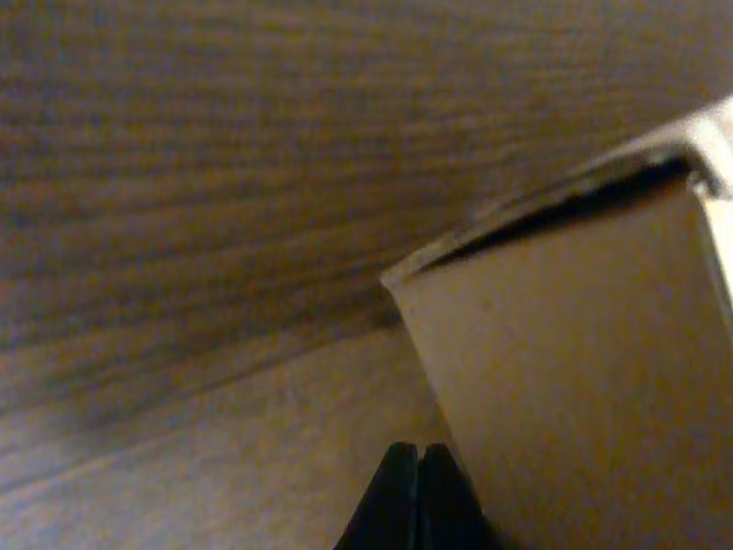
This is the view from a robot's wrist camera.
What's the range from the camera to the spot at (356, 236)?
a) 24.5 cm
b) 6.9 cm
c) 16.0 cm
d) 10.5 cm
d
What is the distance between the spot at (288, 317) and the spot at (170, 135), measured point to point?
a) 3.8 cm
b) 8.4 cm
a
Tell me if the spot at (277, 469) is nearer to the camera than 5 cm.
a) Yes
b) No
b
